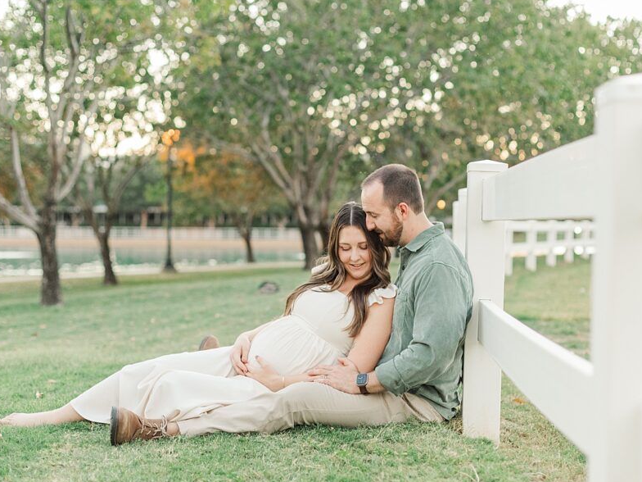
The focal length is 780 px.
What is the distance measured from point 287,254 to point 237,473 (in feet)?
149

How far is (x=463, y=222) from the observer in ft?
16.6

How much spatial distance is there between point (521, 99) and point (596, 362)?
18.3 metres

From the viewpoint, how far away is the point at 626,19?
2566cm

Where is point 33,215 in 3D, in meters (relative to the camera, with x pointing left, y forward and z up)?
(5.22, 14.19, 0.47)

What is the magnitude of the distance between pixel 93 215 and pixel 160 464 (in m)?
19.3

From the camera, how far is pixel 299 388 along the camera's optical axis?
12.8 feet

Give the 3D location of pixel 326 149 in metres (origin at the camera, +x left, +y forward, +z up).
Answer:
(-0.14, 20.89, 2.45)

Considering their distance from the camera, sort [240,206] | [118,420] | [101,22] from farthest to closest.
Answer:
[240,206] → [101,22] → [118,420]

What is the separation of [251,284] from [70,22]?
566 centimetres

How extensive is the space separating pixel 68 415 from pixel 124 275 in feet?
73.4

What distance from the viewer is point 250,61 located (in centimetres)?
1831

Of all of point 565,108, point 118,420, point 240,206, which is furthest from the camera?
point 240,206

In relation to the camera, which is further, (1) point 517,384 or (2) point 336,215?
(2) point 336,215

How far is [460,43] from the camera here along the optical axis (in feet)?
58.0

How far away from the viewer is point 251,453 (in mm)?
3553

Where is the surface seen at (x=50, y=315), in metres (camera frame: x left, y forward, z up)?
(4.19, 12.14, -1.15)

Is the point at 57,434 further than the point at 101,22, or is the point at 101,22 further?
the point at 101,22

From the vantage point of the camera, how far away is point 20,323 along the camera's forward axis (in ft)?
36.4

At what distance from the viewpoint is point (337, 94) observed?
1695cm

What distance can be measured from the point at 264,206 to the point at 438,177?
1597 cm

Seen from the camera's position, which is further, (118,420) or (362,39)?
(362,39)

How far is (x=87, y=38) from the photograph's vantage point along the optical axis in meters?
12.8
